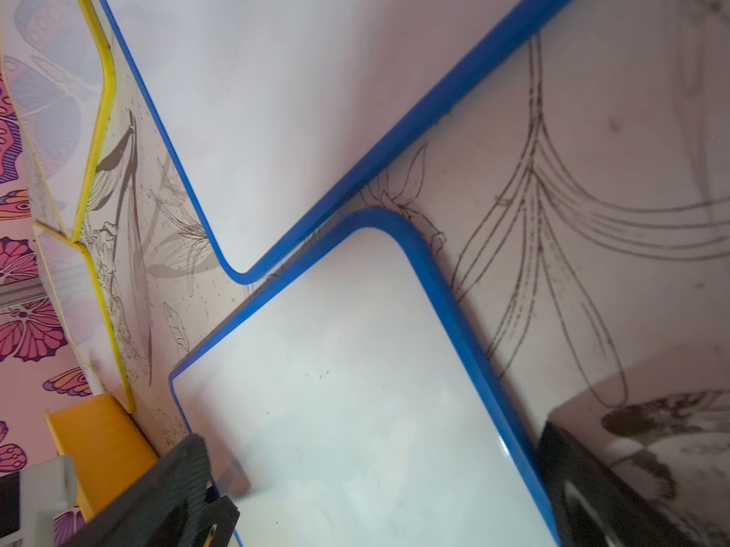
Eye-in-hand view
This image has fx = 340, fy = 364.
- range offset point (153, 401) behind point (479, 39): 31 centimeters
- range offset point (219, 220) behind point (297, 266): 3 centimeters
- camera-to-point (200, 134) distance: 17 centimeters
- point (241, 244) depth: 17 centimeters
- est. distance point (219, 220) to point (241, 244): 2 centimeters
